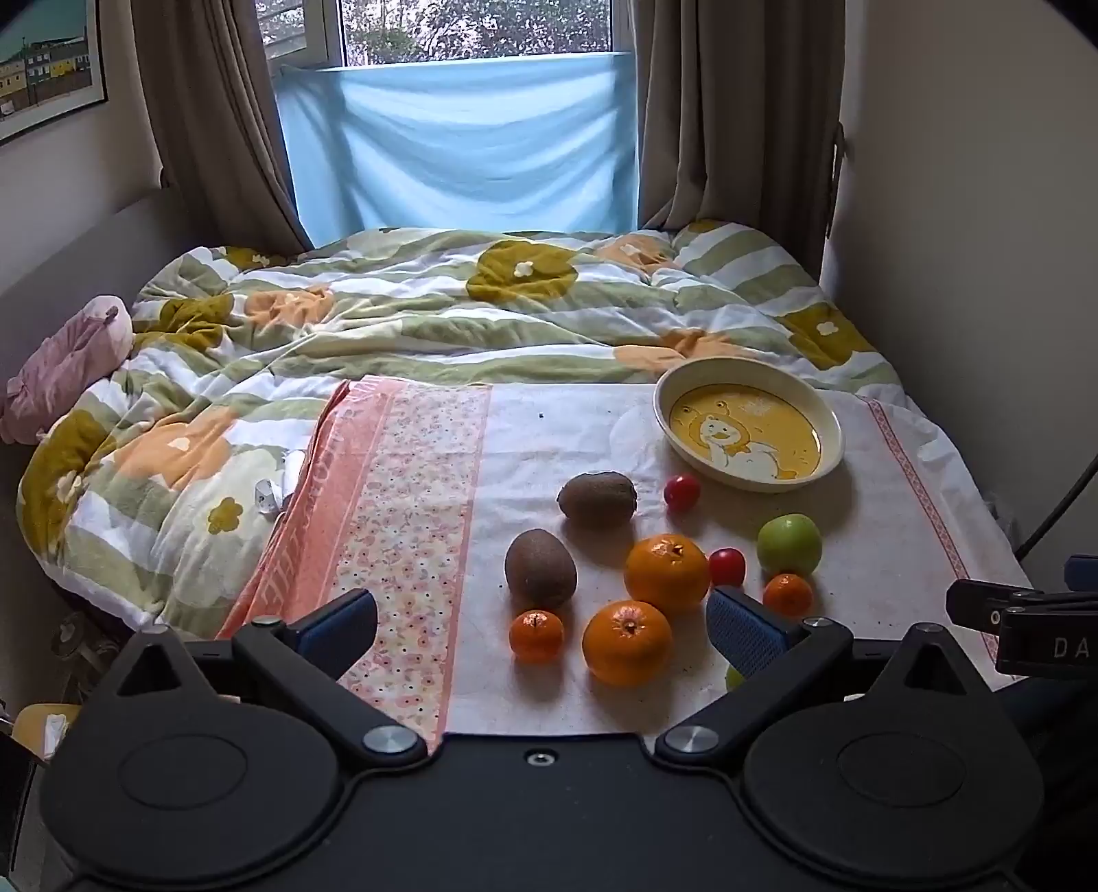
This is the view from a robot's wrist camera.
> Camera directions only: what left/right, up/down and forward/back move takes the orange @ (x=626, y=639) to the apple @ (x=790, y=543)? (Unit: millimeters)
Right: 134 millimeters; up: 51 millimeters; forward: 45 millimeters
> Is the orange @ (x=626, y=639) narrow enough for a parallel gripper with a 90 millimeters stroke? (Y/N)
Y
